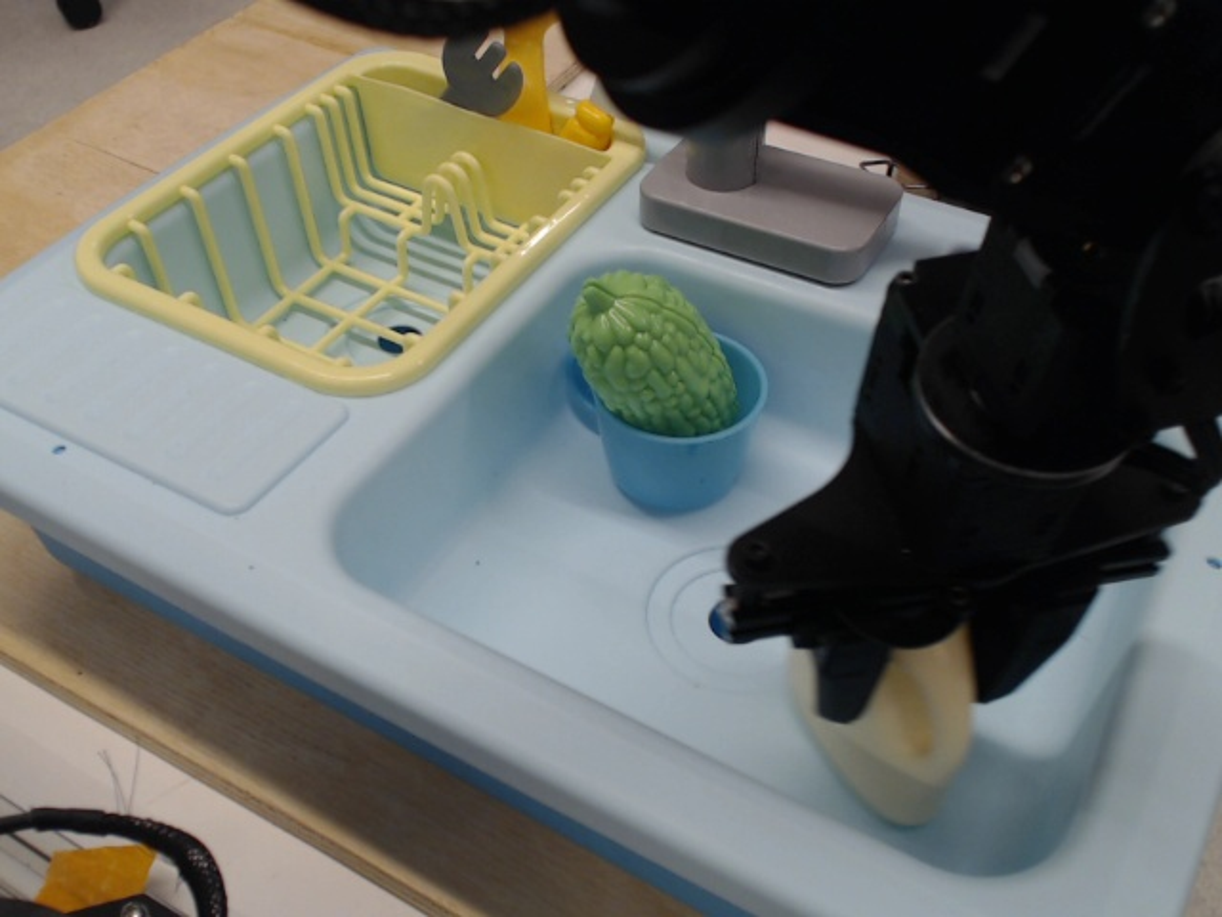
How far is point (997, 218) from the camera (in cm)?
18.6
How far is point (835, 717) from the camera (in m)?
0.278
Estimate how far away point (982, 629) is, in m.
0.286
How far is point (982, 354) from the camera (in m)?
0.200
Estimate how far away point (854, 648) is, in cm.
24.6
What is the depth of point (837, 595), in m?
0.245
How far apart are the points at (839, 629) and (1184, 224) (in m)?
0.120
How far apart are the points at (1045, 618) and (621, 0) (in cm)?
19.3
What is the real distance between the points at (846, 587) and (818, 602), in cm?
0.8
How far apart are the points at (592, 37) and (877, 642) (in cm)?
16.3
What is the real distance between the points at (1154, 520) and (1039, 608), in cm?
3.0
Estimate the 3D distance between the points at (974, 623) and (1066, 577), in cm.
4.3
